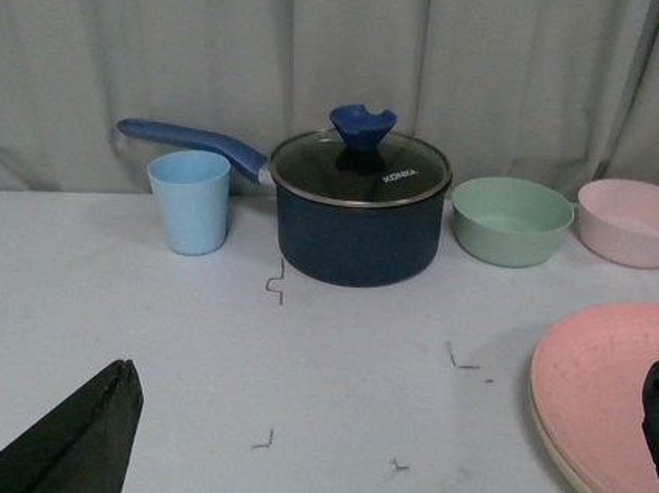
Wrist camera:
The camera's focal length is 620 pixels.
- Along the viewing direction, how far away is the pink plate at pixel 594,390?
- 17.6 in
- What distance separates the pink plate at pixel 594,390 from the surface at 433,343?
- 4.9 in
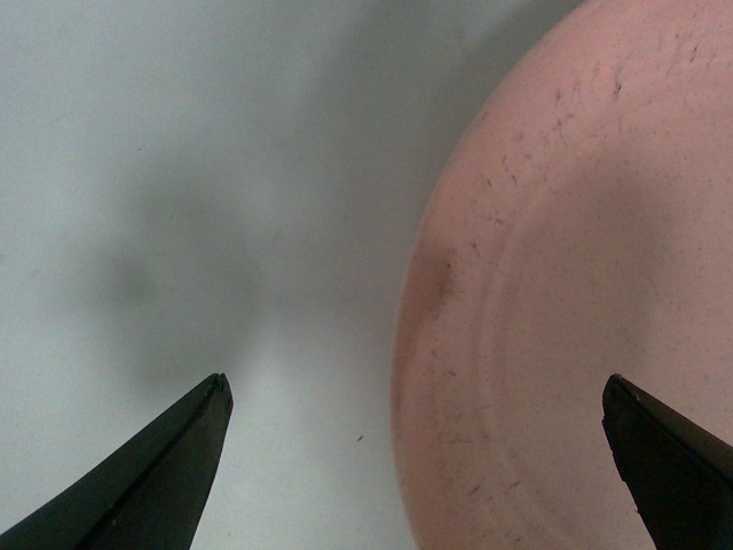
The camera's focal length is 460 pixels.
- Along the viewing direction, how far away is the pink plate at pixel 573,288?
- 5.3 in
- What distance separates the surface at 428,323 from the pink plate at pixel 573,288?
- 1.8 in
